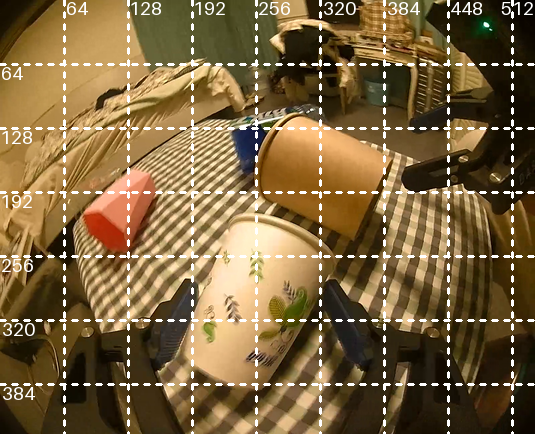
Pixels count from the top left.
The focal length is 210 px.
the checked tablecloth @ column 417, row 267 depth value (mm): 131
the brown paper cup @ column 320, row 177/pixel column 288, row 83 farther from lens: pixel column 288, row 83
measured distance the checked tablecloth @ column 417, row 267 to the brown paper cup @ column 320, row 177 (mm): 112
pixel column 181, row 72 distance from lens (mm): 1043
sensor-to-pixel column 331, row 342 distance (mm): 114
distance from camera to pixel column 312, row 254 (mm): 94
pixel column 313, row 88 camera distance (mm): 1867
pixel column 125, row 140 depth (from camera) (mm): 967
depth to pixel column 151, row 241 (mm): 203
